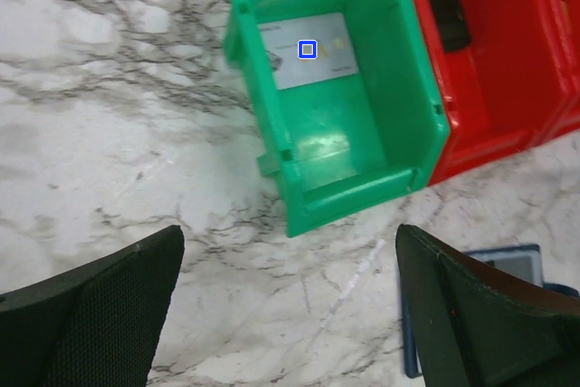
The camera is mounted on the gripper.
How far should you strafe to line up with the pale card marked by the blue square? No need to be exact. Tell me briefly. Maybe 9 mm to the right.
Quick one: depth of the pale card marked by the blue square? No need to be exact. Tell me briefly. Estimated at 304 mm.
